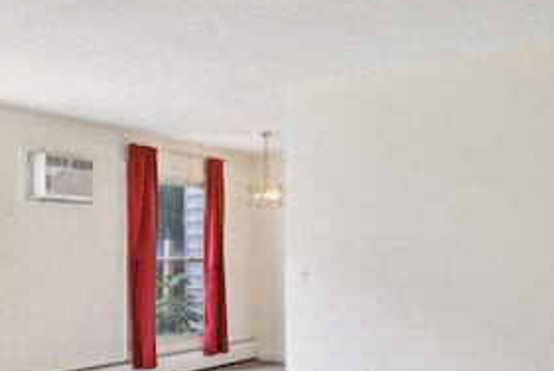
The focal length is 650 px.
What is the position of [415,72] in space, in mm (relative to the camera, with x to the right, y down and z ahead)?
(891, -714, 4188)

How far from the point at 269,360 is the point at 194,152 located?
2569 mm

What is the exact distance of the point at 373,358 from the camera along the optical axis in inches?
165

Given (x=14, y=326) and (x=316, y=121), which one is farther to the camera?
(x=14, y=326)

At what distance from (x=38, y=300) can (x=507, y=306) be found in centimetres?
397

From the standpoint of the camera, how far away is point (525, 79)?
373cm

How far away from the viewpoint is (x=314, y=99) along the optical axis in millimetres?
4689

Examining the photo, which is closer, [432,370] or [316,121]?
[432,370]

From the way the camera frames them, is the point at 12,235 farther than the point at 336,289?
Yes

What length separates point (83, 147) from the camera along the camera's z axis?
6285 mm

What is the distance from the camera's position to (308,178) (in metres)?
4.65

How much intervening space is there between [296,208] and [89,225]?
2414mm

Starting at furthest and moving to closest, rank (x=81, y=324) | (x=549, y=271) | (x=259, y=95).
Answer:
(x=81, y=324), (x=259, y=95), (x=549, y=271)

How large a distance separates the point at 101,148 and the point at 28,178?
82 centimetres

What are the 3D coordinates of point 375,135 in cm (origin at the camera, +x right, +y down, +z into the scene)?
(66, -33, 433)

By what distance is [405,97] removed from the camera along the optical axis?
4223mm

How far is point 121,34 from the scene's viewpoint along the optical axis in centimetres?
384

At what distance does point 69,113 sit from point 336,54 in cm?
287

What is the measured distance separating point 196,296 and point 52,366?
1.92 metres

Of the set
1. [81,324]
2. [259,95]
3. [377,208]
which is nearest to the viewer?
[377,208]

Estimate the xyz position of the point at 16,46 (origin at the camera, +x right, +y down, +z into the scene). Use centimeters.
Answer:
(-147, -78, 411)

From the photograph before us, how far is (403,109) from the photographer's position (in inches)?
166

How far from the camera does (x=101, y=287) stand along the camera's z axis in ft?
20.6
